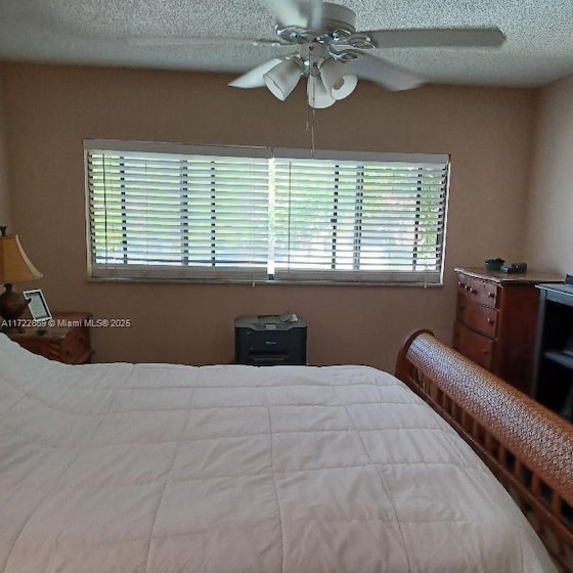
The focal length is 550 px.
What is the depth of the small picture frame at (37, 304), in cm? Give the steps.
Edge pixels: (31, 289), (44, 323)
Physical size ≈ 22.4 cm
Apparent size = √((44 - 31)² + (323 - 289)²) = 36 px
Distance = focal length · physical size / apparent size = 550 · 22.4 / 36 = 342.2 cm
